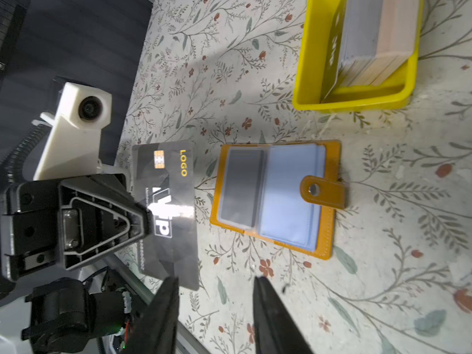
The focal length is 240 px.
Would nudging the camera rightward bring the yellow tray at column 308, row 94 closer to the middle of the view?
Yes

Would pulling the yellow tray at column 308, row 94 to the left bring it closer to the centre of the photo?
Yes

